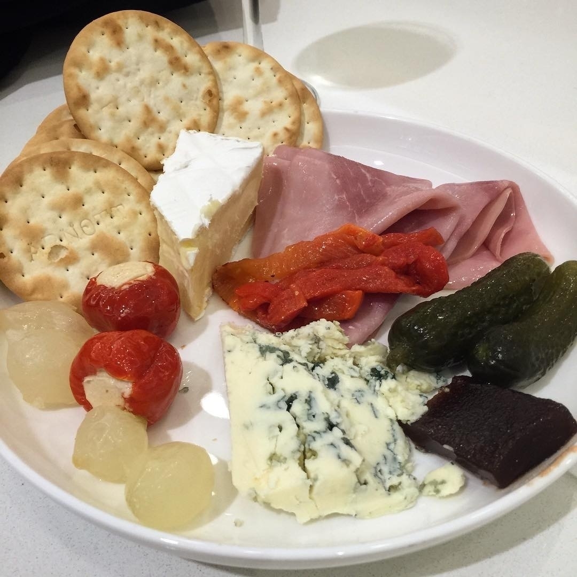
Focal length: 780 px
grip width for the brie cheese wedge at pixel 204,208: 0.042 m.
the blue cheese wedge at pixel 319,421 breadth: 0.067 m.
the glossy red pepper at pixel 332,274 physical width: 0.034 m.
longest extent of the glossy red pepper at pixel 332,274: 0.088 m.
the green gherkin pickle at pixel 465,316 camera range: 0.282 m.
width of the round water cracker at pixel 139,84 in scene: 0.075 m.
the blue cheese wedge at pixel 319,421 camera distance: 0.260 m.
